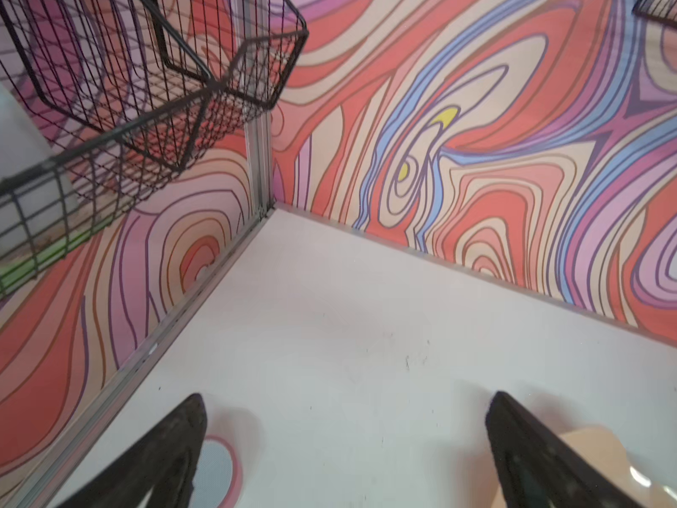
Operator: how far away is pixel column 336, row 113 from the camera in this shot
Robot: Roughly 47.7 cm
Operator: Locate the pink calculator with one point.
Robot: Can't see any pink calculator
Operator: Estimate how far from the lens the pink-rimmed disc near column 218, row 470 is.
Robot: Roughly 25.6 cm
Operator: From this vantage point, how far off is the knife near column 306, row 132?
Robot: Not visible
Operator: What is the depth value of pixel column 354, row 303?
Robot: Roughly 46.3 cm
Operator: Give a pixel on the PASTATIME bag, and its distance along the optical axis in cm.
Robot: Not in the image
